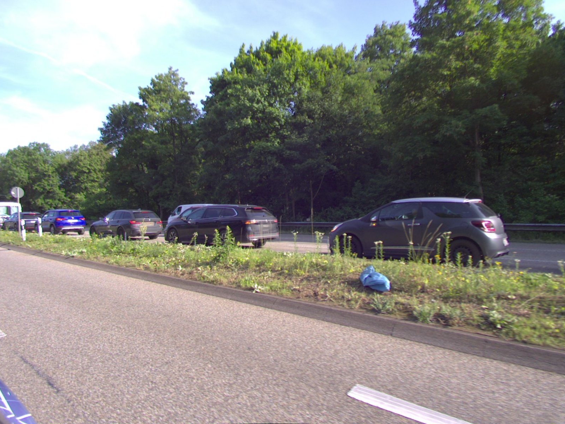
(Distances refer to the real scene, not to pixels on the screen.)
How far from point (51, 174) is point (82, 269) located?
221 ft

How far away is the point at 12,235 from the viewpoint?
20855 millimetres

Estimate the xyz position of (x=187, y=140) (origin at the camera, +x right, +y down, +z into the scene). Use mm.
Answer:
(-11484, -8331, 42192)

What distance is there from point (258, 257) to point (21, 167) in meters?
76.5

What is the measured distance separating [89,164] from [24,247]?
2147 inches

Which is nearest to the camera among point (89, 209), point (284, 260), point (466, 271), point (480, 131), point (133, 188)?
point (466, 271)

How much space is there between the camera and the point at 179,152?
3808 cm

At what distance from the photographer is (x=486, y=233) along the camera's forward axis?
677 cm

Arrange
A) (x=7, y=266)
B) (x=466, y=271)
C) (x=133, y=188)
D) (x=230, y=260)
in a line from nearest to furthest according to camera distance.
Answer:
(x=466, y=271)
(x=230, y=260)
(x=7, y=266)
(x=133, y=188)

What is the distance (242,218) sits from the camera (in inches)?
430

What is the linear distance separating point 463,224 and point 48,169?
74.6 m

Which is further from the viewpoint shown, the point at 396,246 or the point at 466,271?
the point at 396,246

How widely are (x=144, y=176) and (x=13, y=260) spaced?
95.3ft

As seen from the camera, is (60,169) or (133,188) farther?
(60,169)

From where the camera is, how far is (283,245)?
13218 millimetres

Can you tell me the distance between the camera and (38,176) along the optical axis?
6536 cm

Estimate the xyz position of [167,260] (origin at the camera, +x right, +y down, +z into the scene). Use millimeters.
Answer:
(-3089, 1271, 9385)

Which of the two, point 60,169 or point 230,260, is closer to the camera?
point 230,260

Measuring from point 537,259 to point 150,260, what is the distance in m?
9.83

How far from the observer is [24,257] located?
13.4m

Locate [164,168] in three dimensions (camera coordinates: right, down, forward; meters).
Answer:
(-12.71, -4.53, 37.49)

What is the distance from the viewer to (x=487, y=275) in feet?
16.7

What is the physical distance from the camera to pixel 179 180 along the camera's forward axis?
3757 cm
